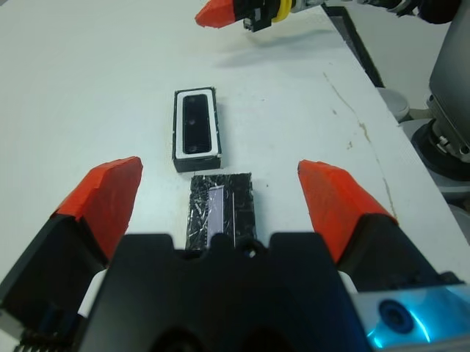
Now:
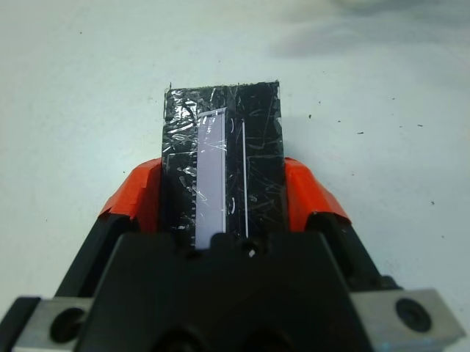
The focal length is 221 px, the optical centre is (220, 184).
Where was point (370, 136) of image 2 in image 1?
[262, 97]
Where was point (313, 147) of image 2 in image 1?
[237, 103]
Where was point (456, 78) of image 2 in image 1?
[307, 71]
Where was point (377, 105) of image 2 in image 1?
[267, 85]
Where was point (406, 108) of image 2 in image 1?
[280, 86]
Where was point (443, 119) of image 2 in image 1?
[296, 88]
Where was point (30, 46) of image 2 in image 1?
[89, 71]
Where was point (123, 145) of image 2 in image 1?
[149, 110]
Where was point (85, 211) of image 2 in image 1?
[132, 136]
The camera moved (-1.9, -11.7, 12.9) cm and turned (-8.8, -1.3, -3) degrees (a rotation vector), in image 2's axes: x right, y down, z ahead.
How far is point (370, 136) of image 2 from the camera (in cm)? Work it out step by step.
Same point in image 1: (262, 97)
Lens distortion: small
With the camera's turn undone = (262, 97) rotated by (8.8, 1.3, 3) degrees = (276, 57)
Parallax in x = 276 - 370 = -94 px
Pixels from centre = 276 - 220 = 56 px
Depth = (focal length * move right - pixels from centre * move ahead) / parallax = (221 * (-1.9) - 56 * 12.9) / (-94) = (-419.9 - 722.4) / (-94) = -1142.3 / (-94) = 12.2 cm
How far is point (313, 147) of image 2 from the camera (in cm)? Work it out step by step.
Same point in image 1: (237, 103)
Lens distortion: small
With the camera's turn undone = (237, 103) rotated by (8.8, 1.3, 3) degrees = (249, 63)
Parallax in y = 63 - 147 = -84 px
Pixels from centre = 63 - 184 = -121 px
Depth = (focal length * move down - pixels from centre * move ahead) / parallax = (221 * (-11.7) - (-121) * 12.9) / (-84) = (-2585.7 - (-1560.9)) / (-84) = -1024.8 / (-84) = 12.2 cm
